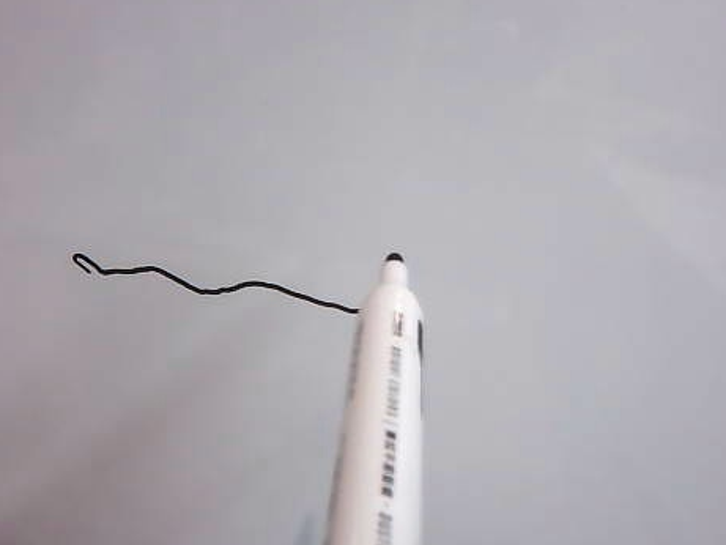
Input: Is it the case that point [677, 161] is closer to the camera than point [232, 358]?
Output: yes
Input: Would you say point [551, 84] lies more than 70 cm from where the camera is?
Output: no
Input: Point [629, 507] is less than 20 cm from camera, true?
Output: no
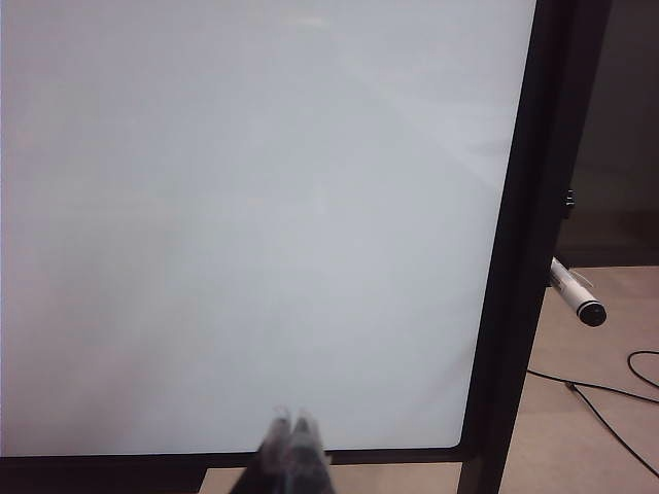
Input: Is it the case that point [402, 142] is closer to the camera than point [644, 135]?
Output: yes
Input: Would you say point [550, 399] lies more than 80 cm from where the camera is?
Output: yes
Input: Point [345, 401] is less than 20 cm from camera, true?
Output: no
